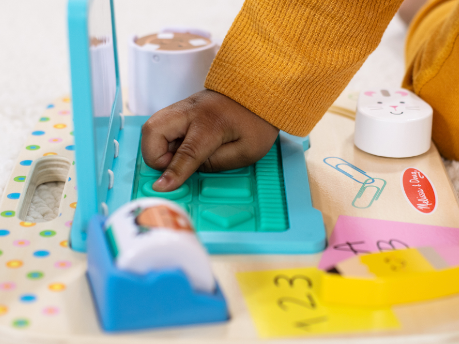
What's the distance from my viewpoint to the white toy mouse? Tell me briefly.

That's 62.5 cm.

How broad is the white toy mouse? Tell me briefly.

Probably around 4.7 cm.

